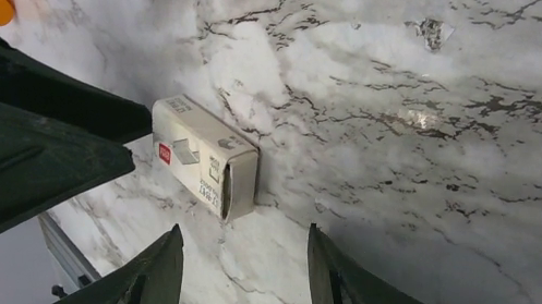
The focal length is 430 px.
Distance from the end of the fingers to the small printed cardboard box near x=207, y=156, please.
38 millimetres
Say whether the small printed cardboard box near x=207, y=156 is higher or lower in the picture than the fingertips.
higher
